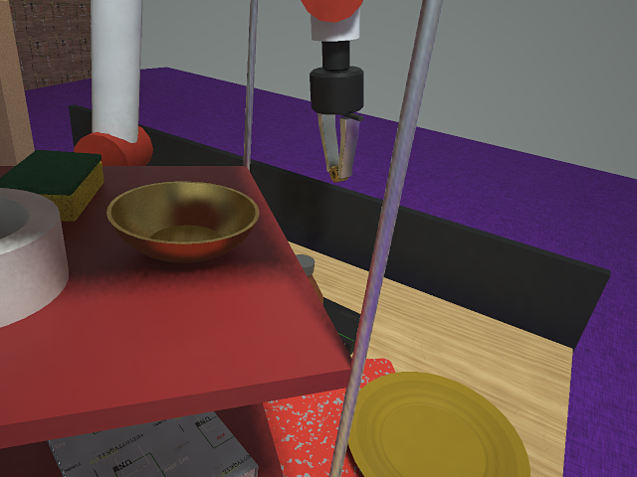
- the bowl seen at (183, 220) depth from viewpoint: 42 cm
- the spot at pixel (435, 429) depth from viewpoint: 57 cm
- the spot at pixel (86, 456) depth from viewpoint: 46 cm
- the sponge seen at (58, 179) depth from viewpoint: 40 cm
